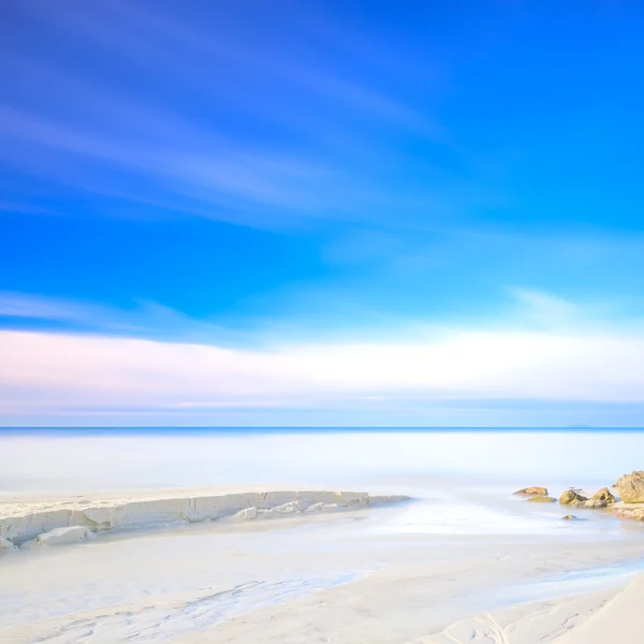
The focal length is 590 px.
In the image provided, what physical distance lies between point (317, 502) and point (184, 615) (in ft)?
32.2

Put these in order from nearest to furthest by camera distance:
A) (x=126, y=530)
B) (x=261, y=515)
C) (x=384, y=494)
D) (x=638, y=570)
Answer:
(x=638, y=570) < (x=126, y=530) < (x=261, y=515) < (x=384, y=494)

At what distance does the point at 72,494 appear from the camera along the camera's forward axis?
1777 centimetres

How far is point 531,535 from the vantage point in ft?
44.8

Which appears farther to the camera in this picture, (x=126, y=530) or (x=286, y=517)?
(x=286, y=517)

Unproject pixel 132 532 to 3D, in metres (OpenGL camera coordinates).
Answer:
(-4.02, -4.48, -12.64)

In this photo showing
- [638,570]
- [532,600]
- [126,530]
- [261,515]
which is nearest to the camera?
[532,600]

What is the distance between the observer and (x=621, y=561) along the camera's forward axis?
10.8 meters

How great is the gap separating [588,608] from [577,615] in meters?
0.36

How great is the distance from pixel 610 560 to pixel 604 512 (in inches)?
287

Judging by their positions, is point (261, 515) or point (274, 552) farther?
point (261, 515)

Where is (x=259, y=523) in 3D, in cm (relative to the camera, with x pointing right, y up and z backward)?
(-152, -486, -1436)

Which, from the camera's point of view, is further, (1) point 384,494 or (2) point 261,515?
(1) point 384,494

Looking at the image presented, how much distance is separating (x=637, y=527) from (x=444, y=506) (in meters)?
5.60

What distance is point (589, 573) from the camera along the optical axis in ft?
32.3

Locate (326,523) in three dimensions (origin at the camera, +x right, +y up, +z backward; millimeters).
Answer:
(120, -4987, -14742)

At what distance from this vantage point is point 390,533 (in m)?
13.5

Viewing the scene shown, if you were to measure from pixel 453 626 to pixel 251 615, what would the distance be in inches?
93.9

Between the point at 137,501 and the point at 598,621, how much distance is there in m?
10.3

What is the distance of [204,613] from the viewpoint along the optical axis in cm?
734

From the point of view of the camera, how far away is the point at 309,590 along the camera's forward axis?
8.45 m

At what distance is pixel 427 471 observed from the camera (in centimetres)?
3198

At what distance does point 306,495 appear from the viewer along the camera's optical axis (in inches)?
674
